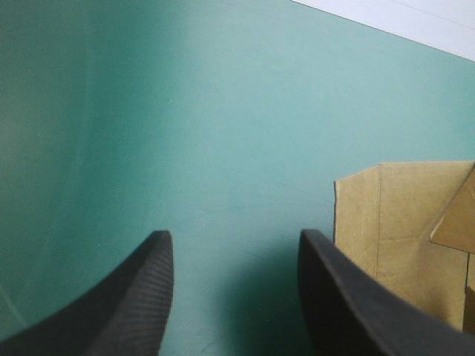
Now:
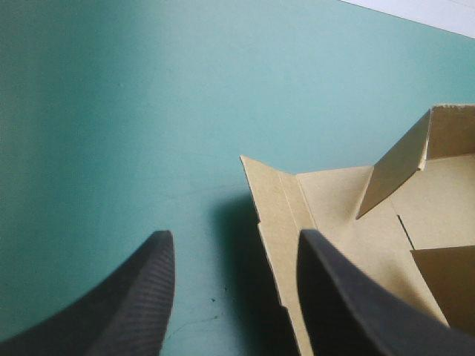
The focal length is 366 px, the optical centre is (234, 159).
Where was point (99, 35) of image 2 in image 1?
[153, 51]
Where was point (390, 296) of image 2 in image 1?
on the gripper
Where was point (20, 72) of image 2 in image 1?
[79, 82]
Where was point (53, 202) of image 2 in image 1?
[102, 207]
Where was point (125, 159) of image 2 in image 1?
[170, 170]
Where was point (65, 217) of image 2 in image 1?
[112, 222]
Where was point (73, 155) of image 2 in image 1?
[123, 163]
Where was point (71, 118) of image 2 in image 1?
[123, 128]
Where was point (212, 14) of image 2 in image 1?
[258, 37]
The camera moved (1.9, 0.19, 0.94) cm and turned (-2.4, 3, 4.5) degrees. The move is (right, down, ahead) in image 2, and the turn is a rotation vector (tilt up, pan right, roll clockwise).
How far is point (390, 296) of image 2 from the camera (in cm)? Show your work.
In image 1: it moves with the camera, so can't triangulate
Depth by eye ≈ 8.0 cm
